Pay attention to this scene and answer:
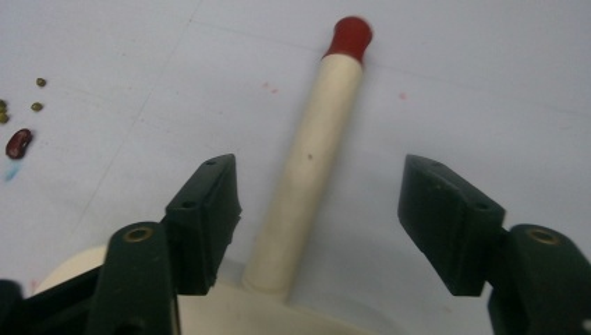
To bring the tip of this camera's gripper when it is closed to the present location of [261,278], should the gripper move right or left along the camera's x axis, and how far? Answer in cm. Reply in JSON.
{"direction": "left", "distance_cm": 2.3}

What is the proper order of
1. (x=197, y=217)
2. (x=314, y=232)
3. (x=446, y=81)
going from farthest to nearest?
1. (x=446, y=81)
2. (x=314, y=232)
3. (x=197, y=217)

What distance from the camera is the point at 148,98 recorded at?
0.166 meters

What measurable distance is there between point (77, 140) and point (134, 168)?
1.44 inches

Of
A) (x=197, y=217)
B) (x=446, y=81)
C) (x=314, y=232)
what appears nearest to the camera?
(x=197, y=217)

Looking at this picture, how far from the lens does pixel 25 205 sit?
5.75 inches

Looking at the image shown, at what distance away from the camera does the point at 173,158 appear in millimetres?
154

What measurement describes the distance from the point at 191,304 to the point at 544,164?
7.12 inches

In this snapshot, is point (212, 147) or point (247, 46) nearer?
point (212, 147)

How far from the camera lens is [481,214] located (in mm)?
68

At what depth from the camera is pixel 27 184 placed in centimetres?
15.0

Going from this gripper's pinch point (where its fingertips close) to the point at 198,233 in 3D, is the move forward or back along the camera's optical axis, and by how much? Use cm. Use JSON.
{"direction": "back", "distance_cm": 4.3}

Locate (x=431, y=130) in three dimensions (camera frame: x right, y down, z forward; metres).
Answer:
(0.071, -0.019, 0.158)

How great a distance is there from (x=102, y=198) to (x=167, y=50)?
0.297ft

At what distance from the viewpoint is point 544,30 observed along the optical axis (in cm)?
17.9

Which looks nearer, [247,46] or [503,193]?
[503,193]

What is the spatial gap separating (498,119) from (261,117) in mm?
126

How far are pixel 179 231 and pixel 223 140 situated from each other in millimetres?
93

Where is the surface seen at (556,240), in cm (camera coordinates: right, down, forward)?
(5.6, 1.6, 6.4)

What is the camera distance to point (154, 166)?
15.2 centimetres

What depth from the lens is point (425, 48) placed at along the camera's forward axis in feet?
0.574

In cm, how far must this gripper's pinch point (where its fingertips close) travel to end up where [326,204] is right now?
3.5

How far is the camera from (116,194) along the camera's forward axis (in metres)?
0.147

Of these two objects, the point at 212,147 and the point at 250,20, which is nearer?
the point at 212,147

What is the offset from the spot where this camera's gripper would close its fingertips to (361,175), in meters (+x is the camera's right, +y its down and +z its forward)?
(0.024, -0.003, 0.038)

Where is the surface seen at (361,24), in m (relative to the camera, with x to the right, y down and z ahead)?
(0.036, -0.078, 0.164)

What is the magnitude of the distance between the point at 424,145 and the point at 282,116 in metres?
0.075
